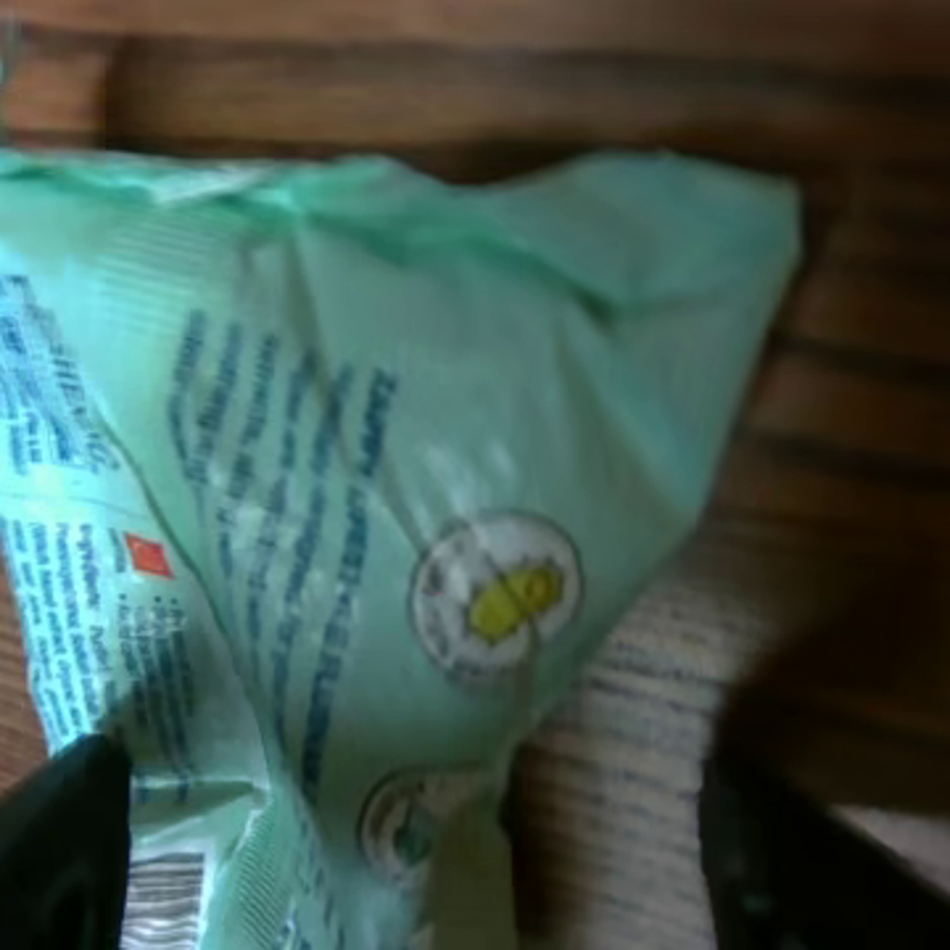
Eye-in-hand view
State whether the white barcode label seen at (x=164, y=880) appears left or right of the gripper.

Left.

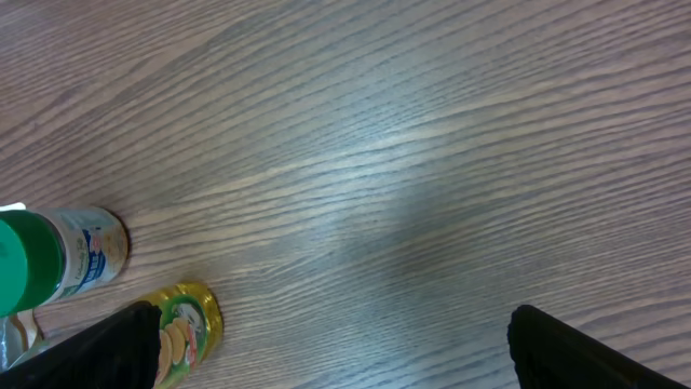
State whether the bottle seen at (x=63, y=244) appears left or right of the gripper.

Left.

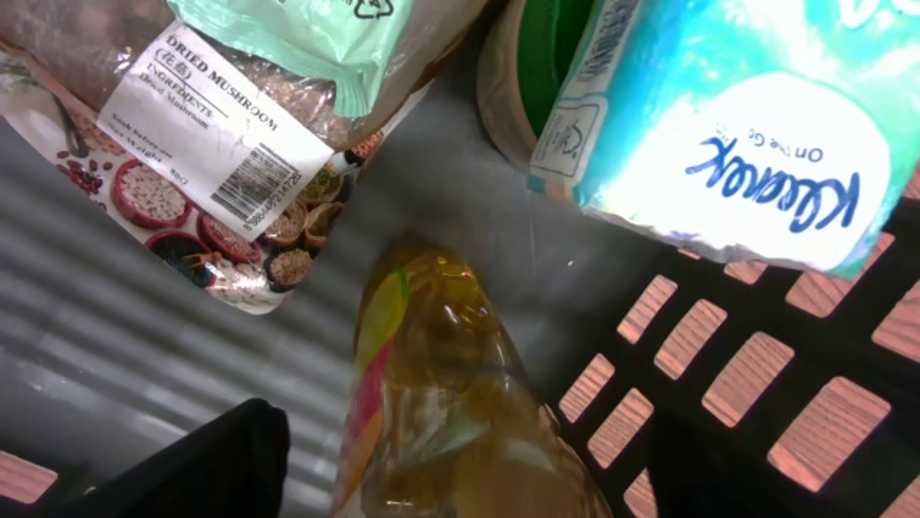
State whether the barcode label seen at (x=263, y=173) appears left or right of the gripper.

Left.

